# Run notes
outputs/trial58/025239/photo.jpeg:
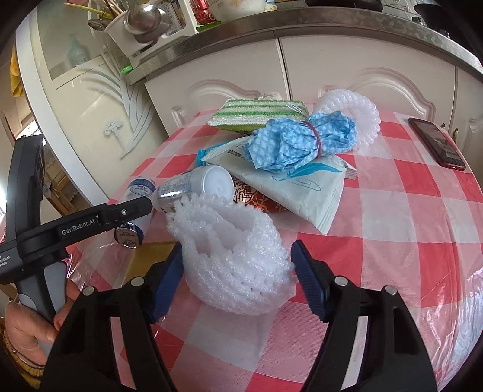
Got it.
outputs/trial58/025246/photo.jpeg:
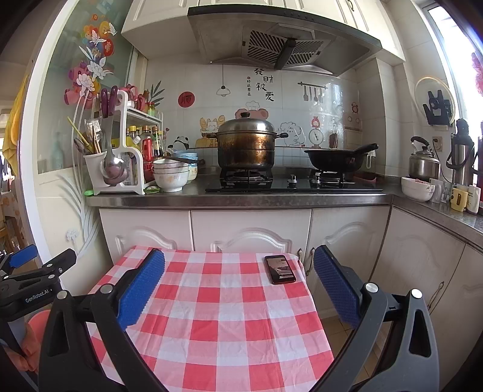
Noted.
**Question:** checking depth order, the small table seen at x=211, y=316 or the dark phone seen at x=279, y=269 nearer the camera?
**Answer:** the small table

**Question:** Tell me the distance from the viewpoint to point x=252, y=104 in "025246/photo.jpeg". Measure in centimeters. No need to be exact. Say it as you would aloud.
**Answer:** one hundred centimetres

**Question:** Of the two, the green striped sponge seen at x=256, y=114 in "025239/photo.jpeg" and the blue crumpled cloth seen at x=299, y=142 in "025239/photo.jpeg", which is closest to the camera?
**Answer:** the blue crumpled cloth

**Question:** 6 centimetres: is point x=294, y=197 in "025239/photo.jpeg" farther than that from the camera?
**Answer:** yes

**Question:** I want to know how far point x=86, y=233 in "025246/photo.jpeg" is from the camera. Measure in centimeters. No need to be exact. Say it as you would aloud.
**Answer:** fifty-eight centimetres

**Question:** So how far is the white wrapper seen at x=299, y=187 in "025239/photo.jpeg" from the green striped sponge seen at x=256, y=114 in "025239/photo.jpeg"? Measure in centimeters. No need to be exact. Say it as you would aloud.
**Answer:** twelve centimetres

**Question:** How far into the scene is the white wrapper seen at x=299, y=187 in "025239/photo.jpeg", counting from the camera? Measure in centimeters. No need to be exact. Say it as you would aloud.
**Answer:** fourteen centimetres

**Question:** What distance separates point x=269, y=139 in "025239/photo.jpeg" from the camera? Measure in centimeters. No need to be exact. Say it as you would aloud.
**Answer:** fourteen centimetres

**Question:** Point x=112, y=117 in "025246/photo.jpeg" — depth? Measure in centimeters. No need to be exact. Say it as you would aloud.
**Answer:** forty-seven centimetres

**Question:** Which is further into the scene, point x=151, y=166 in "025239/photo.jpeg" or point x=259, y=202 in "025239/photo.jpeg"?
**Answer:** point x=151, y=166 in "025239/photo.jpeg"

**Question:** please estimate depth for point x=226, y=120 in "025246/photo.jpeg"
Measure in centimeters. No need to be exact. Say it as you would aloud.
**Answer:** one hundred three centimetres

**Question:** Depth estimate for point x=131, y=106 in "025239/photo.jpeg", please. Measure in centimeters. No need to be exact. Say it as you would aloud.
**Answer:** forty-eight centimetres

